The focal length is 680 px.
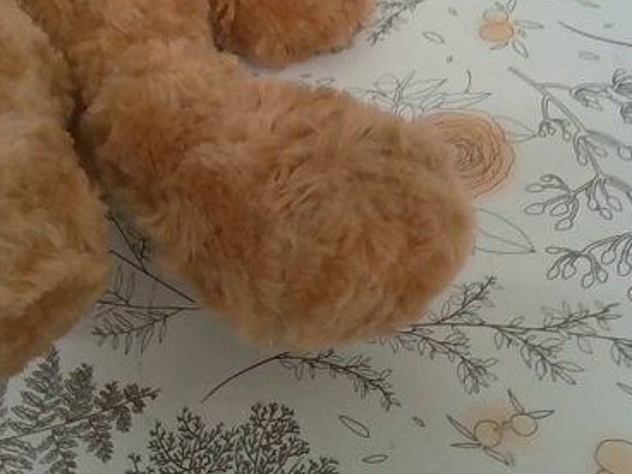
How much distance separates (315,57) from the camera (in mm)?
265

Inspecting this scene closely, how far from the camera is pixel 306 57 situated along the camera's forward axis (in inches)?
10.41

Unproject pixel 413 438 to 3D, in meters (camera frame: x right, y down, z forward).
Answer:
(0.024, 0.050, 0.176)

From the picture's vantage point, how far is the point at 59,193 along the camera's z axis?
13.4 cm

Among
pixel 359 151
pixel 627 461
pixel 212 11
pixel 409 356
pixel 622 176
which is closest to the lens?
pixel 359 151

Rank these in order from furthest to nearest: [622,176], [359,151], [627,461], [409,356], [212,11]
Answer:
1. [212,11]
2. [622,176]
3. [409,356]
4. [627,461]
5. [359,151]

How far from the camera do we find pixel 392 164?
0.474 feet

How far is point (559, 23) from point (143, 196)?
18.2 cm

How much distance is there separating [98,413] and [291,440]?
2.16 inches

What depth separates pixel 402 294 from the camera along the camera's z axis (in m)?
0.147

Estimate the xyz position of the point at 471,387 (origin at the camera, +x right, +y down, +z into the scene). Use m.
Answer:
(0.040, 0.039, 0.181)

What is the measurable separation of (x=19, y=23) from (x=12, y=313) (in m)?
0.092

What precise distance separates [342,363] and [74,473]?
7.6 cm

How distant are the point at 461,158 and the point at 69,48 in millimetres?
128

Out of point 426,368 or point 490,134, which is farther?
point 490,134

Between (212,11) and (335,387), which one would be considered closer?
(335,387)

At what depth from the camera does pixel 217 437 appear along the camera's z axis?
0.599 feet

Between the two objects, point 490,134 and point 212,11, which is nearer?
point 490,134

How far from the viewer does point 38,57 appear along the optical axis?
0.172 m

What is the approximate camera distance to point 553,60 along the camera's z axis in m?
0.246

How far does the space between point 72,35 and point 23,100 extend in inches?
1.70

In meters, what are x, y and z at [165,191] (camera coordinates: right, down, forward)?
(-0.035, -0.011, 0.155)

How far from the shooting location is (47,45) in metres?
0.178
